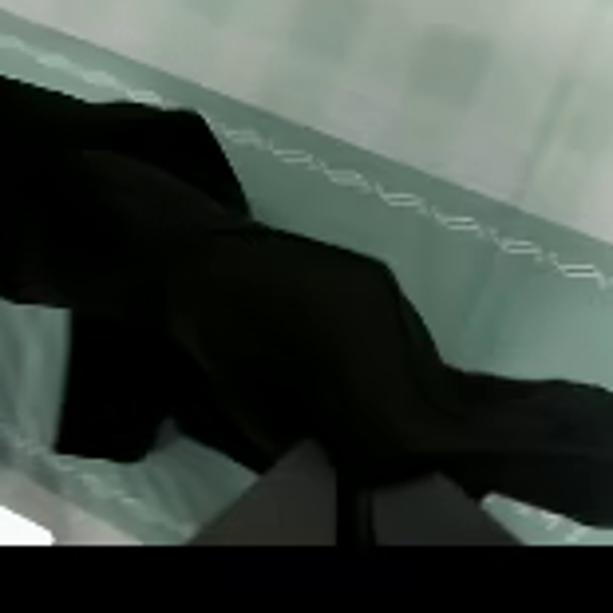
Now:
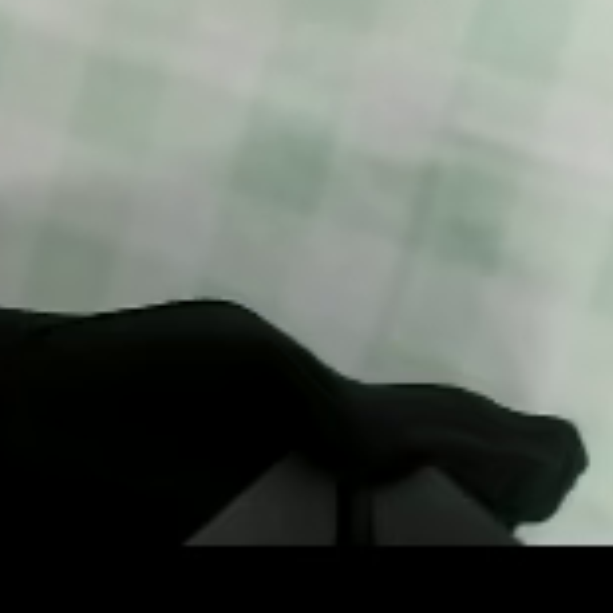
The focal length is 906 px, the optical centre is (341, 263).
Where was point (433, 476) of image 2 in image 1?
on the gripper
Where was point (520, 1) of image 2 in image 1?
out of view
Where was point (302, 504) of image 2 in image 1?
on the gripper
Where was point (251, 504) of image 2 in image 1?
on the gripper
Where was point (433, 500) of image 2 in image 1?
on the gripper
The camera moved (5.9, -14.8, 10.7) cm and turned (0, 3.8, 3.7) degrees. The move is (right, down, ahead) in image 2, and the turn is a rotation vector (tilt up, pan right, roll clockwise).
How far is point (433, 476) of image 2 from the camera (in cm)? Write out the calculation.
Match in image 1: it moves with the camera, so can't triangulate
Estimated depth ≈ 15.7 cm
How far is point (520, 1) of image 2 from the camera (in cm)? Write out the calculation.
Match in image 1: out of view, so can't triangulate
Estimated depth ≈ 35.8 cm
